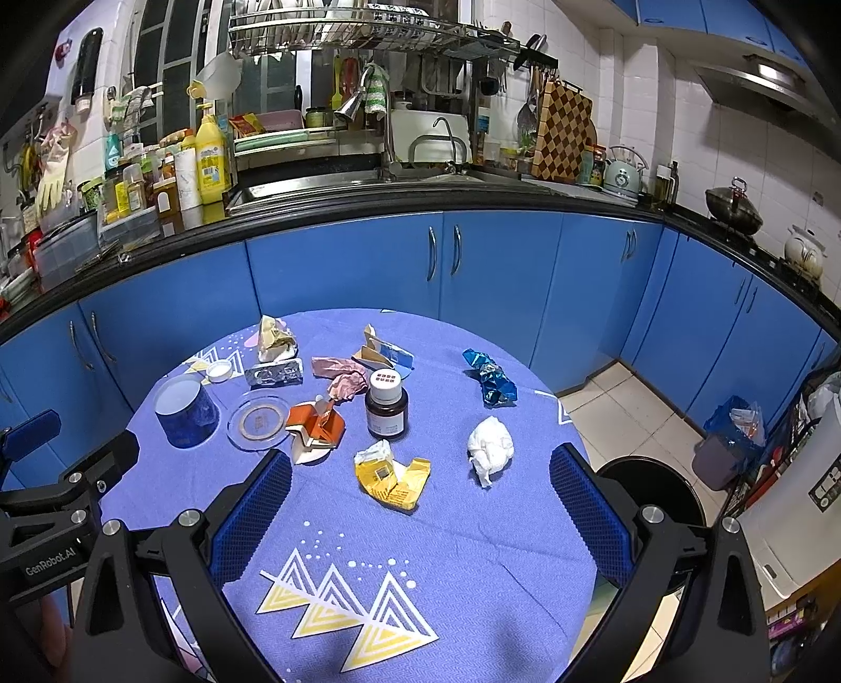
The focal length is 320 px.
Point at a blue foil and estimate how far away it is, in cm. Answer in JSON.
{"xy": [490, 378], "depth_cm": 38.3}
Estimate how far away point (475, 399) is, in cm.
38.5
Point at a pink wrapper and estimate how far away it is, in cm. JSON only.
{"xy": [339, 376], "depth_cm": 37.7}
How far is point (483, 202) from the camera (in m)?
0.61
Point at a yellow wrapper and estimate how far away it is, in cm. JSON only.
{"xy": [391, 475], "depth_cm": 27.7}
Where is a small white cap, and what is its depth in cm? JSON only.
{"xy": [218, 370], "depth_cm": 39.1}
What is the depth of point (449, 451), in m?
0.32
